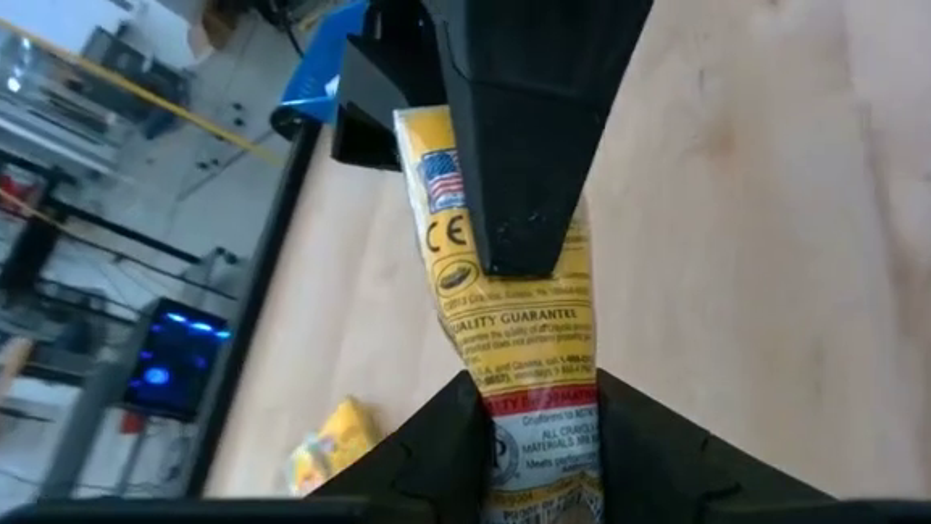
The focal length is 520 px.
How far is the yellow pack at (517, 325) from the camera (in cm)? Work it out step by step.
True size ≈ 2.4 cm
Edges: (451, 338), (592, 311)
Size in pixels = sqrt((592 - 451)^2 + (338 - 311)^2) = 144 px
Distance from the camera = focal length * true size / size in pixels = 520 * 2.4 / 144 = 8.7 cm
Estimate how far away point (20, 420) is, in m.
2.497
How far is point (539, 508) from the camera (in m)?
0.083
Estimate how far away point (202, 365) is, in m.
2.354
